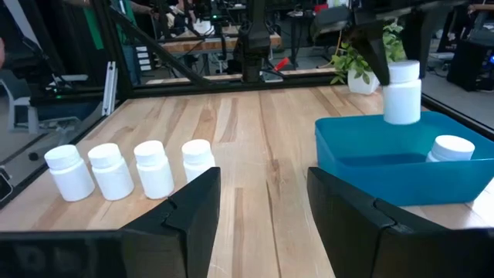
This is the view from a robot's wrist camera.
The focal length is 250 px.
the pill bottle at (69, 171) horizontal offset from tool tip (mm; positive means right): -243
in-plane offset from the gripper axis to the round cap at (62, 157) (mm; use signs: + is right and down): (-247, 82)
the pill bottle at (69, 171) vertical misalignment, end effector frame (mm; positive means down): 102
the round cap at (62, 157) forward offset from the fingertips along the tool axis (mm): 195
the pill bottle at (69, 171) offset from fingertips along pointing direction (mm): 195
